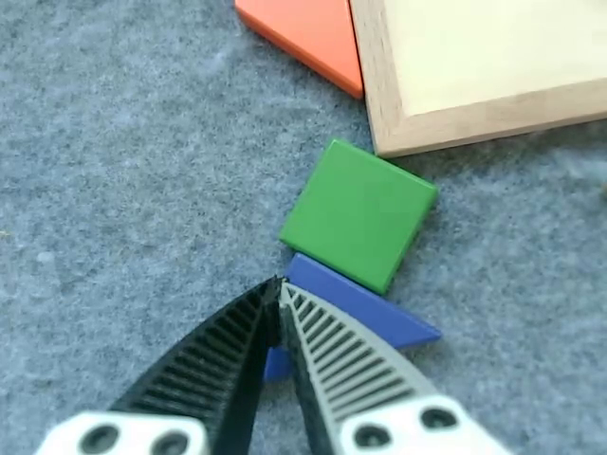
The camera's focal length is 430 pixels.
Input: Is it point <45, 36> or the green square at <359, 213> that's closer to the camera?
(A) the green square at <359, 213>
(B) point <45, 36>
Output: (A) the green square at <359, 213>
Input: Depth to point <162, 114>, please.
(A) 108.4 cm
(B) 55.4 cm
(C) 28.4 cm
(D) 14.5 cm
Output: (D) 14.5 cm
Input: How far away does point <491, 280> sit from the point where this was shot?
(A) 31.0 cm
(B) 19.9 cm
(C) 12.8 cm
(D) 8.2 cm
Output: (C) 12.8 cm
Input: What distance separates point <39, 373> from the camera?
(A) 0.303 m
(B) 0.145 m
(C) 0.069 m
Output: (B) 0.145 m
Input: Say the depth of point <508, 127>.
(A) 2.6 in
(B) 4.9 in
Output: (B) 4.9 in
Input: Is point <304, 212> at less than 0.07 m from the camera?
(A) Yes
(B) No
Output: (B) No
